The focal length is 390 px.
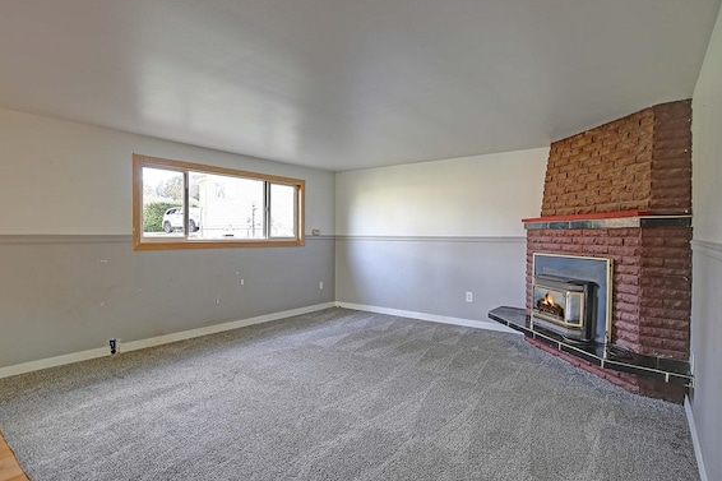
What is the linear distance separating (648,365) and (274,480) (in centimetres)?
268

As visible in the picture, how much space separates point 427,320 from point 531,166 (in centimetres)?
247

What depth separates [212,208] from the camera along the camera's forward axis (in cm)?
490

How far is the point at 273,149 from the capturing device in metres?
4.78

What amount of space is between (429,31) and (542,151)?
3.28 meters

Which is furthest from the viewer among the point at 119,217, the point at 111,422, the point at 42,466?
the point at 119,217

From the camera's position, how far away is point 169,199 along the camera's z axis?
4.45 m

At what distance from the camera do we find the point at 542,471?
207 centimetres

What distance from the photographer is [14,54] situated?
7.25ft

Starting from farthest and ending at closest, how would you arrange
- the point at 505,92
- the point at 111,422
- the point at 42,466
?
the point at 505,92, the point at 111,422, the point at 42,466

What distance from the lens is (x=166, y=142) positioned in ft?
14.2

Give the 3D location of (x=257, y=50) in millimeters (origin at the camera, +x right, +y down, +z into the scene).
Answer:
(-600, -1093, 2202)

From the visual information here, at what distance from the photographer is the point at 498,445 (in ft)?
7.56

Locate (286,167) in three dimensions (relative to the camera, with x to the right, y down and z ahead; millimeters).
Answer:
(-1130, -1094, 5773)

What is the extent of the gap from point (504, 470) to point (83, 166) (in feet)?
14.1

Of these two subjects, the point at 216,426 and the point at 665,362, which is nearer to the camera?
the point at 216,426

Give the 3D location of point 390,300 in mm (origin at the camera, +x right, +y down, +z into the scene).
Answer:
(459, 934, 6031)

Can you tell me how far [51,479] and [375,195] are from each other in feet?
16.6

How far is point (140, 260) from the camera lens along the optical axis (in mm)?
4130

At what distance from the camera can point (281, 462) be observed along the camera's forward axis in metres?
2.08

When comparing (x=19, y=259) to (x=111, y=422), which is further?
(x=19, y=259)

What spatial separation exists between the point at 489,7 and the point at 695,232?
2.18m
